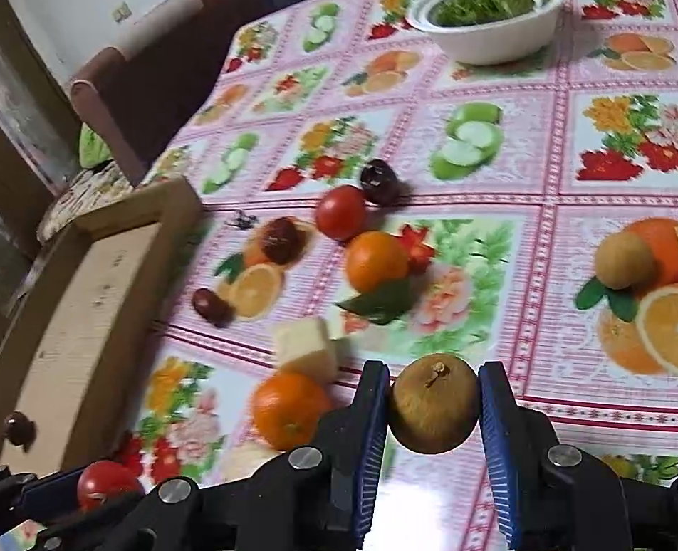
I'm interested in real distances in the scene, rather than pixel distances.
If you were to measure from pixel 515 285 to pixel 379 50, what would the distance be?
1.163 feet

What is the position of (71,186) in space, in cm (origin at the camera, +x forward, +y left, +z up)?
(242.4, 176.9, 54.0)

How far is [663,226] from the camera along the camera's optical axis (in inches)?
6.86

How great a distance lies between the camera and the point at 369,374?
11.3 cm

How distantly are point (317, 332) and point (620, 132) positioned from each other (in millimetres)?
220

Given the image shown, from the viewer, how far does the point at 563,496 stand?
65 millimetres

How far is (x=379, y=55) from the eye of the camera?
0.434 metres

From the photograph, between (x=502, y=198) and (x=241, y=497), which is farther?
(x=502, y=198)

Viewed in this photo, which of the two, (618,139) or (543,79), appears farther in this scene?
(543,79)

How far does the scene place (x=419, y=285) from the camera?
226mm

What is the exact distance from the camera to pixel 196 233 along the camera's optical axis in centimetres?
36.9

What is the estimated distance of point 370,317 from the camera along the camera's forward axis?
0.226m

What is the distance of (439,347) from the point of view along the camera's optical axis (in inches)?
7.76

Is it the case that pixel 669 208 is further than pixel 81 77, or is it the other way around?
pixel 81 77

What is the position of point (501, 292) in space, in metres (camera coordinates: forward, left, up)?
(0.200, -0.077, -0.009)

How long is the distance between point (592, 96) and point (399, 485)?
280mm

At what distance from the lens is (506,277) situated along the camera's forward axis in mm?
204

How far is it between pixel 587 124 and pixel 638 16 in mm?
199

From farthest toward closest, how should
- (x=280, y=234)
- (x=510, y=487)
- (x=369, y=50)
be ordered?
(x=369, y=50) > (x=280, y=234) > (x=510, y=487)

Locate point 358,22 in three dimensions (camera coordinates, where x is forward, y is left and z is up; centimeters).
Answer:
(47.8, -1.1, 31.0)

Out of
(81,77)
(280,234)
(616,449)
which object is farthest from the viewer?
(81,77)

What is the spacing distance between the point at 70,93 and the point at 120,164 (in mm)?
326

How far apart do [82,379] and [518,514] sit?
342 millimetres
